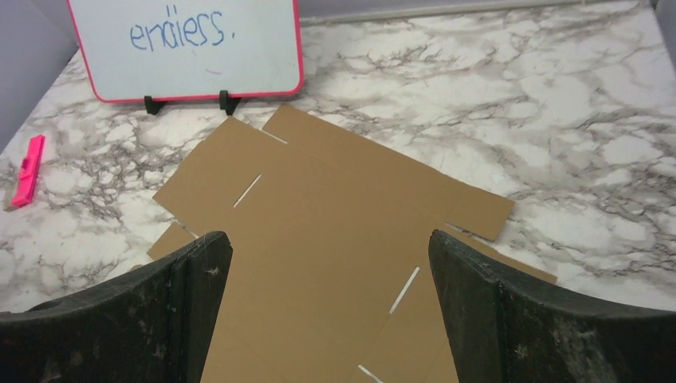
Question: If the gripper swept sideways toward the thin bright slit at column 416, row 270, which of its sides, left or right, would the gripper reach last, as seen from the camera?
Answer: right

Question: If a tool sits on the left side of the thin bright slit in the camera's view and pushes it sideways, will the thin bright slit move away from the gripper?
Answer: yes

